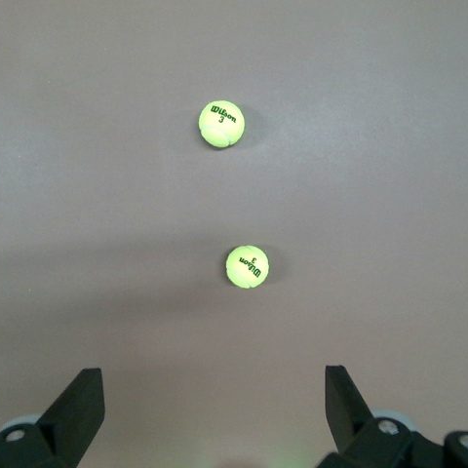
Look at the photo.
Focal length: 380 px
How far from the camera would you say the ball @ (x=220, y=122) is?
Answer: 54.9 centimeters
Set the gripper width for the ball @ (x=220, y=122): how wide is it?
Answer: 6.7 centimeters
